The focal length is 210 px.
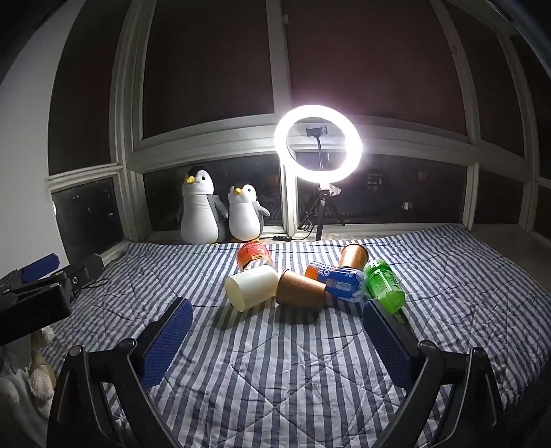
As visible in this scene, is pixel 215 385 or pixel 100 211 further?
pixel 100 211

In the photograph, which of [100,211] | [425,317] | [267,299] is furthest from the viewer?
[100,211]

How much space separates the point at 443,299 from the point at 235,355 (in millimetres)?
447

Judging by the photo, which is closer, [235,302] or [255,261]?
[235,302]

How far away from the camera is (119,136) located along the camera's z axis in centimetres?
68.0

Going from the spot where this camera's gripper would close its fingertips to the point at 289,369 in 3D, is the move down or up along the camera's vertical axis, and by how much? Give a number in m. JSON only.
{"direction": "down", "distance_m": 0.158}

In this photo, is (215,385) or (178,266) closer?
(215,385)

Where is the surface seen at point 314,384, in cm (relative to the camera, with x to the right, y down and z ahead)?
(5.4, 20.3, 24.6)

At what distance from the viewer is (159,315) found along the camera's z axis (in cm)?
39.4

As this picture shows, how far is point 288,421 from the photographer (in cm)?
19.4

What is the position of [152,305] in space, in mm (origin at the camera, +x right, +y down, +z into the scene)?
(-291, 155, 421)

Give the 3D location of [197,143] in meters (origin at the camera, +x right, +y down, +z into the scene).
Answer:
(-0.301, -0.362, 0.712)

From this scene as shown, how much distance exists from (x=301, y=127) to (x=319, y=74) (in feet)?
0.845

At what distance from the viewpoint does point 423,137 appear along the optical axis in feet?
2.035

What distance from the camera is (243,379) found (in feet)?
0.855

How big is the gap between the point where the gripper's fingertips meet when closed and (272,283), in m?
0.300

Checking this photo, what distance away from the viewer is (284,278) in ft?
1.311

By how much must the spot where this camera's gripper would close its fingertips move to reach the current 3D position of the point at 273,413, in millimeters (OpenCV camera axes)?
(-6, 187, 78)

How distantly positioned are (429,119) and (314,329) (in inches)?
36.41

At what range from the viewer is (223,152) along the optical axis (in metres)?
0.727

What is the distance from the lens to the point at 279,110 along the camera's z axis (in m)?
0.657

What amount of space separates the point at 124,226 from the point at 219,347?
83.9cm

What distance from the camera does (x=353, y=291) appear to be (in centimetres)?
38.4

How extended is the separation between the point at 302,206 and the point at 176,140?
0.572 metres

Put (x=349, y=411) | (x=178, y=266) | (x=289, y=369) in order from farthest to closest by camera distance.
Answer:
1. (x=178, y=266)
2. (x=289, y=369)
3. (x=349, y=411)

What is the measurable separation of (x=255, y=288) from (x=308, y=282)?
4.03 inches

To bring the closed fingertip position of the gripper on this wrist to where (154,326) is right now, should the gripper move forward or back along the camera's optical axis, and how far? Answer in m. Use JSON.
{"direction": "back", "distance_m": 0.048}
